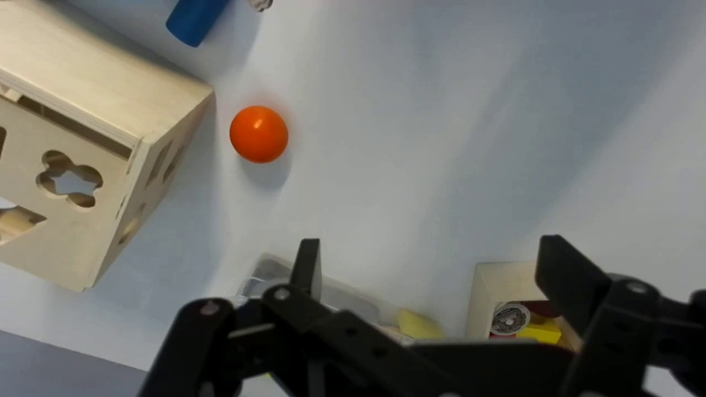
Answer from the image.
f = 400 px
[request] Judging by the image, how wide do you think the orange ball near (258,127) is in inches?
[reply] 2.0 inches.
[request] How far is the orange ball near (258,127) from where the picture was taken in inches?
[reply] 14.1 inches.
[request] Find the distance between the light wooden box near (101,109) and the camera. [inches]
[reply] 10.0 inches.
